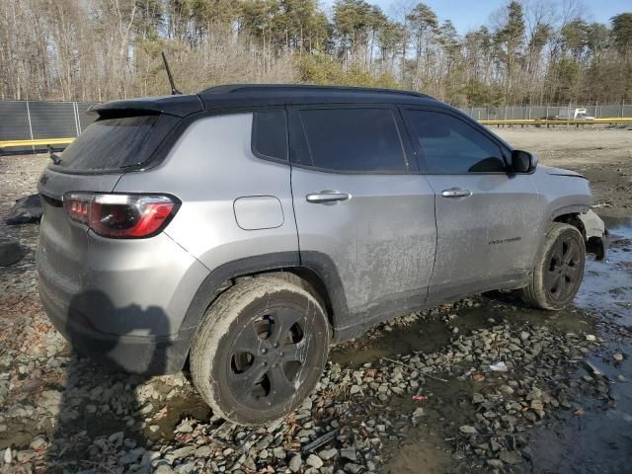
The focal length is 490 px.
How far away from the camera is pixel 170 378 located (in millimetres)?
3277

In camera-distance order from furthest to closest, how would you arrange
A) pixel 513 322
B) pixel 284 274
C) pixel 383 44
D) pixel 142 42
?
pixel 383 44 → pixel 142 42 → pixel 513 322 → pixel 284 274

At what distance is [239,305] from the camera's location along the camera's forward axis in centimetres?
258

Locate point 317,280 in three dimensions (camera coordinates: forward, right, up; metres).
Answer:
(2.93, 0.01, -0.26)

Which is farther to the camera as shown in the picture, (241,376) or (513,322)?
(513,322)

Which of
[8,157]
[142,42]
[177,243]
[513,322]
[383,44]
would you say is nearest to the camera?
[177,243]

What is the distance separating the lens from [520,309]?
4414 millimetres

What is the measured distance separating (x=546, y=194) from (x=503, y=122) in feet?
167

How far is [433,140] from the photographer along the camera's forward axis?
3.53m

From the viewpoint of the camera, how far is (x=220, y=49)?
31797 millimetres

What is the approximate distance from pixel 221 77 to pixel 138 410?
2931cm

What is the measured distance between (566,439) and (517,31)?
257ft

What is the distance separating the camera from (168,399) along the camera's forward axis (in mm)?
3062

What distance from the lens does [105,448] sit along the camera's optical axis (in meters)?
2.58

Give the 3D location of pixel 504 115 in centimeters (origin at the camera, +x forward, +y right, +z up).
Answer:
(5609, 2134, 1383)

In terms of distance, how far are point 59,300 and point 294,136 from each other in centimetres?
158

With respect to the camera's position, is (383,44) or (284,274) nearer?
(284,274)

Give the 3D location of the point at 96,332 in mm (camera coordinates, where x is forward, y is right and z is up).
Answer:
(2490, -1106, -480)

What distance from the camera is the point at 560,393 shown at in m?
3.07

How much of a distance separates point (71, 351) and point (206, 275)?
71.8 inches

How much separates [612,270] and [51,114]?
65.2 feet

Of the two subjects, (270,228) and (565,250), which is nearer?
(270,228)

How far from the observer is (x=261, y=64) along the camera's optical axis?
111 ft
